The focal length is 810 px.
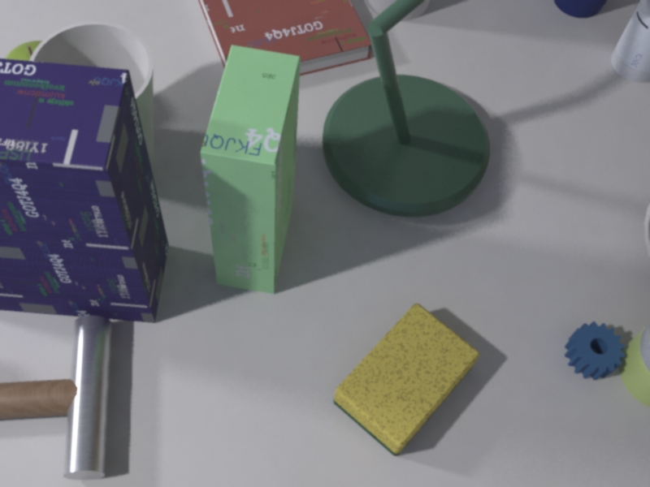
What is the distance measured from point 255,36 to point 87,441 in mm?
379

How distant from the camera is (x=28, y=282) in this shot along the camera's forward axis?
21.99 inches

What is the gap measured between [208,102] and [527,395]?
0.363 metres

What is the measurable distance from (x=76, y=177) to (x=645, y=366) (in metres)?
0.405

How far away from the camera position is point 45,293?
574 millimetres

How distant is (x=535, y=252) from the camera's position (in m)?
0.659

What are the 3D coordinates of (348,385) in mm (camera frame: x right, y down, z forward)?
(17, 99, 566)

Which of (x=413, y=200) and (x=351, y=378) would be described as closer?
(x=351, y=378)

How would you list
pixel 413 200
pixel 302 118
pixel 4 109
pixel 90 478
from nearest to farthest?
pixel 4 109 < pixel 90 478 < pixel 413 200 < pixel 302 118

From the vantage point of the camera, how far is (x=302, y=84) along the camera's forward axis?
0.728 metres

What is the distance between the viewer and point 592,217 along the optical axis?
26.69 inches

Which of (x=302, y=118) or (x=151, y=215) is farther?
(x=302, y=118)

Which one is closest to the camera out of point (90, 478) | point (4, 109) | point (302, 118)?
point (4, 109)

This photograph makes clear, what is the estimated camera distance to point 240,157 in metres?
0.472

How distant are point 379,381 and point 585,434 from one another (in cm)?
15.8

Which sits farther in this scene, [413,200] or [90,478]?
[413,200]

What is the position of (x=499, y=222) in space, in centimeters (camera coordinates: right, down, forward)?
(14.4, -1.7, 67.0)

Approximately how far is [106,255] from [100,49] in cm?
19.2

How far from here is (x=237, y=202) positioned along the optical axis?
515 millimetres

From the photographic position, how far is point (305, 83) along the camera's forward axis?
728 mm

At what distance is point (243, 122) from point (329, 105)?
9.65 inches

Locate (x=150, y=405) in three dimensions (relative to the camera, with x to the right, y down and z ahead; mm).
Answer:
(-124, 116, 579)

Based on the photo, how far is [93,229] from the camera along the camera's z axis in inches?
19.14
